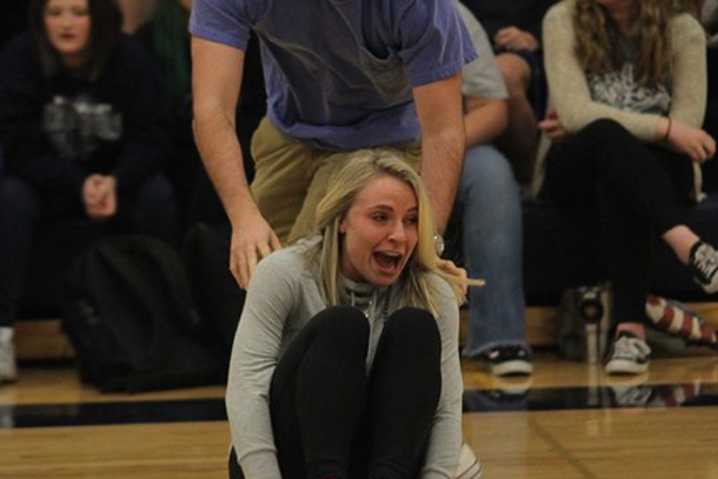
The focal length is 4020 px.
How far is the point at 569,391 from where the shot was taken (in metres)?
11.0

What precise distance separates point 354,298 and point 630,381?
4.09 m

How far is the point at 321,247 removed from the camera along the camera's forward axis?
7.23 metres

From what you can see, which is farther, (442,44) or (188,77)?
(188,77)

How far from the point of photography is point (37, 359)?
12.4 meters

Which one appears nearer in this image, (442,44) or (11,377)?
(442,44)

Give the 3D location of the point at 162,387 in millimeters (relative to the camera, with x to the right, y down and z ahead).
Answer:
(-556, 418, 11352)

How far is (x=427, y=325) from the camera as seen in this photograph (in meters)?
7.07

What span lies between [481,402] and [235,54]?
314 cm

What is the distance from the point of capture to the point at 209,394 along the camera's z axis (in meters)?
11.3

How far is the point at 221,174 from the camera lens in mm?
7445

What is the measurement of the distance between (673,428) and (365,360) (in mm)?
2962

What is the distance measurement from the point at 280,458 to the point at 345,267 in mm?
375

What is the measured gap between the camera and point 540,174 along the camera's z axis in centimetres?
1241

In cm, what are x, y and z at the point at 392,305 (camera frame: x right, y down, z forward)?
(6, 12, 729)

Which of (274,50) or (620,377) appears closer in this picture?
(274,50)

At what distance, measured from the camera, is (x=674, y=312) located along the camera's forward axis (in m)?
11.9

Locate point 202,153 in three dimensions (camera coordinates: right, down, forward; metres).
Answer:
(-0.30, -0.16, 7.59)

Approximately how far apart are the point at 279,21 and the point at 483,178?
4190mm

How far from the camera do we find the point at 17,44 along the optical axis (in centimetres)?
1220

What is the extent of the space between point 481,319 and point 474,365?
0.25 metres
